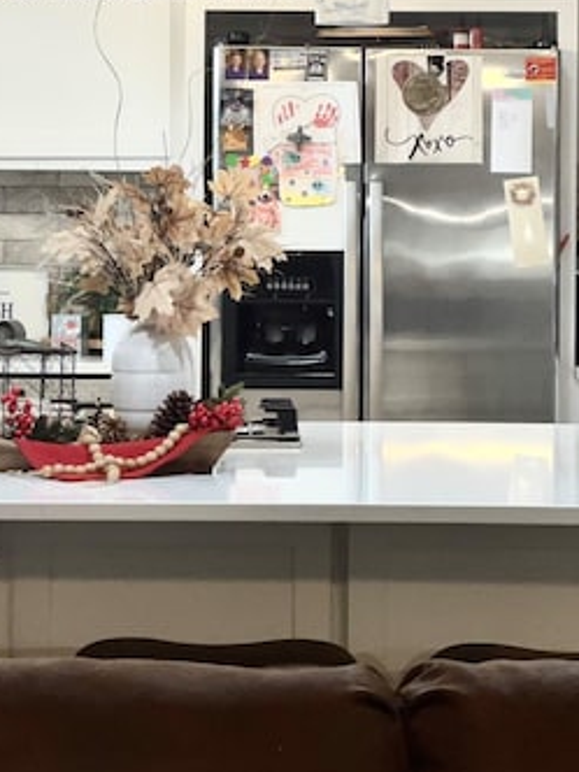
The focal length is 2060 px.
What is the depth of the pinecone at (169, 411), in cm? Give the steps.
Edges: (185, 390), (160, 437)
True size ≈ 8.9 cm
Apparent size = sqrt((185 - 160)^2 + (437 - 390)^2) = 53 px
Distance = focal length * true size / apparent size = 2060 * 8.9 / 53 = 345.9 cm
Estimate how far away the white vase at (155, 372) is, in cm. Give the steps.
Edges: (136, 324), (136, 432)
True size ≈ 18.7 cm
Apparent size = 432 - 324 = 108 px
Distance = focal length * true size / apparent size = 2060 * 18.7 / 108 = 356.7 cm
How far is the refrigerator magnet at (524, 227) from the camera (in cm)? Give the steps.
Edges: (521, 177), (533, 267)
True size ≈ 23.9 cm
Apparent size = sqrt((533 - 521)^2 + (267 - 177)^2) = 91 px
Distance = focal length * true size / apparent size = 2060 * 23.9 / 91 = 541.0 cm
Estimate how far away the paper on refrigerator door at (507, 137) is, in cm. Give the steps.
Edges: (510, 89), (510, 175)
True size ≈ 22.5 cm
Apparent size = 175 - 89 = 86 px
Distance = focal length * true size / apparent size = 2060 * 22.5 / 86 = 539.0 cm
